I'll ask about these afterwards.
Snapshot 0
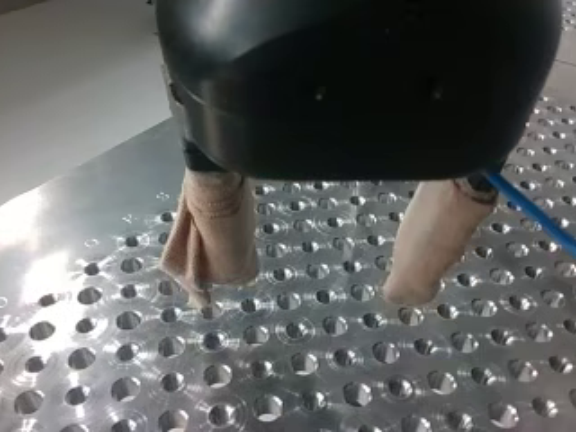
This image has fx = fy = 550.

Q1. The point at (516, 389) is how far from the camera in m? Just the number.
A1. 0.174

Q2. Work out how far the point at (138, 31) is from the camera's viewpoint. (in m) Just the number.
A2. 2.213

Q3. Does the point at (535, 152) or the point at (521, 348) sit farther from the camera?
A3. point at (535, 152)

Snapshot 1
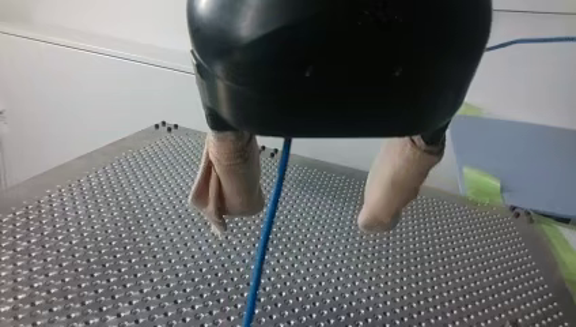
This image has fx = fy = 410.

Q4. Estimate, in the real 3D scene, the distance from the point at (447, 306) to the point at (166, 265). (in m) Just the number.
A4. 0.344

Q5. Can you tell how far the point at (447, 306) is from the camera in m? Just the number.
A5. 0.507

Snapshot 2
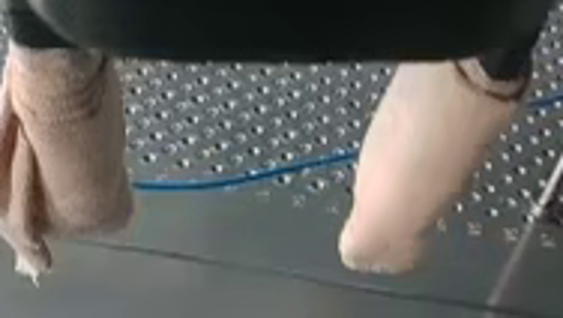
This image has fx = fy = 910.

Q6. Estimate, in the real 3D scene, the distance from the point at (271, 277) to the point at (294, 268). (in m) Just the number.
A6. 0.015

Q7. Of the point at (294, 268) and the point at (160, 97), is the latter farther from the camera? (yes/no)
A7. yes

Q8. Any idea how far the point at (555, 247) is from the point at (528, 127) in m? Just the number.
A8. 0.102

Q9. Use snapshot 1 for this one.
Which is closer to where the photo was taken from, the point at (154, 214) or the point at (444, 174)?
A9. point at (154, 214)

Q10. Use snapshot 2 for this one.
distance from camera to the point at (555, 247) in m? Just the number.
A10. 0.524

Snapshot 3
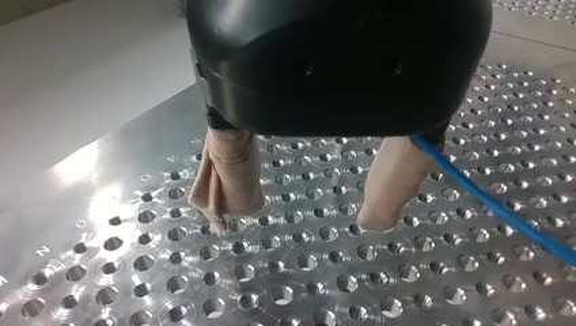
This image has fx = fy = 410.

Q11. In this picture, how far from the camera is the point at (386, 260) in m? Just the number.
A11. 0.189

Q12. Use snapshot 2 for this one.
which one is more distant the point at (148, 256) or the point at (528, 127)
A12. point at (528, 127)

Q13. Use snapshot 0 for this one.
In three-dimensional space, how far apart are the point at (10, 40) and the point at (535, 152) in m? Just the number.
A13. 2.268

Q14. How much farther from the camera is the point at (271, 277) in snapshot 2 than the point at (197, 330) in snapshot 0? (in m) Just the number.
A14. 0.286

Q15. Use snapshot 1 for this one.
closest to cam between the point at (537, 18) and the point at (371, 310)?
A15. point at (371, 310)

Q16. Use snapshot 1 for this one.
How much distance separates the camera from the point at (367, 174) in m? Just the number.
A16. 0.870

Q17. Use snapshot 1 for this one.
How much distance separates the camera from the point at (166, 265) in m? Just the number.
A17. 0.491

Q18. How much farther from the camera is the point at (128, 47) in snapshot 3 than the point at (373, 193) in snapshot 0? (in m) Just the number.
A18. 1.616

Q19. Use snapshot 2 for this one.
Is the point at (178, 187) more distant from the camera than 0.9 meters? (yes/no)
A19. no

